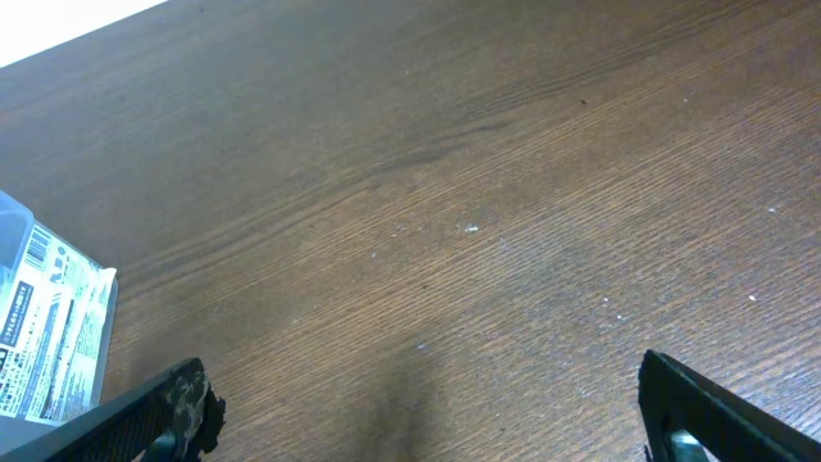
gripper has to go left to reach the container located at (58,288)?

yes

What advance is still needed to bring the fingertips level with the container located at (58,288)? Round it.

Estimated 10 cm.

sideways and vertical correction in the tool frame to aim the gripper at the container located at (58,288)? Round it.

Go 17 cm to the left and 4 cm down.

